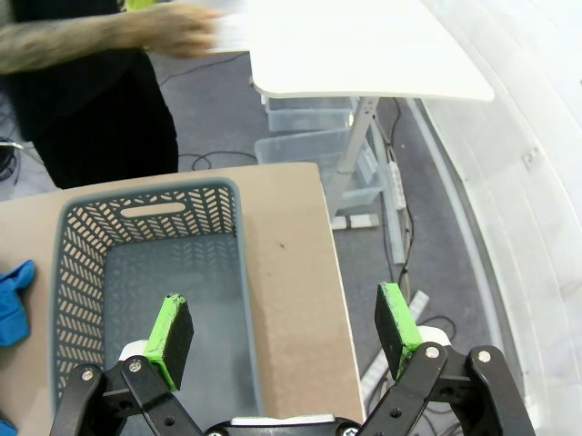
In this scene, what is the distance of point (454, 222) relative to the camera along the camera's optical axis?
60.90 inches

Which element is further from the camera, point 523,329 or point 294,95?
point 523,329

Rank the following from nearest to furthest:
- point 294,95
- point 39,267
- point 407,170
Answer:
point 39,267, point 294,95, point 407,170

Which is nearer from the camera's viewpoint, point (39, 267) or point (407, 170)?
point (39, 267)

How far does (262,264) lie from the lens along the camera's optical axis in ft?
1.458

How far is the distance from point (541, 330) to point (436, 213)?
784 millimetres

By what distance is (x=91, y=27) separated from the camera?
0.346 metres

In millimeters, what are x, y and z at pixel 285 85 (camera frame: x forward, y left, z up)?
(610, 10, 275)

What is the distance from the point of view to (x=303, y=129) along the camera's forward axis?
1.723 metres

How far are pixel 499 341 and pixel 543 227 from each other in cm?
57.1

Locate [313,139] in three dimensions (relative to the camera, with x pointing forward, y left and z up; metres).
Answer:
(1.550, -0.107, 0.416)

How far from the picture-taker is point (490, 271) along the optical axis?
1398mm

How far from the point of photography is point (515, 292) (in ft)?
4.032

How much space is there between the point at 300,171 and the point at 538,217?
1127 mm

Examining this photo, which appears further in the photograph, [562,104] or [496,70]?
[496,70]

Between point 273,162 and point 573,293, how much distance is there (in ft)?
4.643

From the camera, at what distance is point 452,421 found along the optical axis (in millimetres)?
1125

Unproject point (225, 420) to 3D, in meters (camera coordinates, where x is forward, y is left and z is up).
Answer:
(0.354, 0.080, -0.238)

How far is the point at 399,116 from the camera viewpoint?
1.837 metres

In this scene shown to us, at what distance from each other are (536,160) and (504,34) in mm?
563

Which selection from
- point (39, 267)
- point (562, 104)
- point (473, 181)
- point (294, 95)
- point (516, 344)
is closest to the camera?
point (39, 267)

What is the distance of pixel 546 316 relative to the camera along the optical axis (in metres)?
1.029

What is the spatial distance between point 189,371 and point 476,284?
1444mm
